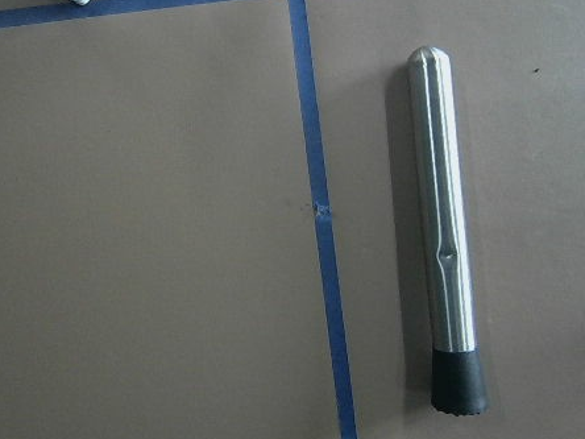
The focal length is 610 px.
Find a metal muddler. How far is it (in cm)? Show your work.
Location: (457, 369)
Endpoints: (433, 48), (460, 413)
Span in the image = sqrt((460 - 433)**2 + (413 - 48)**2) = 366 px
Actual span ~ 20.7 cm
Distance = focal length * actual span / span in the image = 610 * 20.7 / 366 = 34.5 cm
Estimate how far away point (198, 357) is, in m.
0.362
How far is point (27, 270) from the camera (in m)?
0.357
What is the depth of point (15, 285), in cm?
35.7
